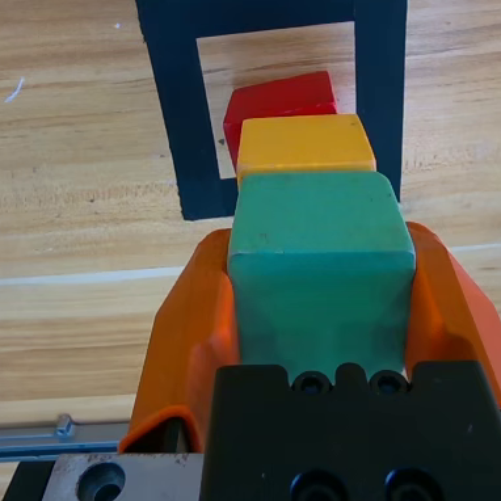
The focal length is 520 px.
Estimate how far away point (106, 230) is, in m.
0.249
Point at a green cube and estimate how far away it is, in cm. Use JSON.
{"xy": [319, 272], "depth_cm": 11.3}
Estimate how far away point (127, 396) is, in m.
0.311
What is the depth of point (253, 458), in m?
0.067
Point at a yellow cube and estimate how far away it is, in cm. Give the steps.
Position in the image: (304, 144)
Endpoints: (239, 152), (367, 137)
Apparent size = √((367 - 239)² + (152 - 137)²) = 129 px
Real size ≈ 3.8 cm
Depth = focal length × real size / apparent size = 520 × 3.8 / 129 = 15.3 cm
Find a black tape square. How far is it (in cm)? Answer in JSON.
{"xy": [382, 67], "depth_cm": 20.8}
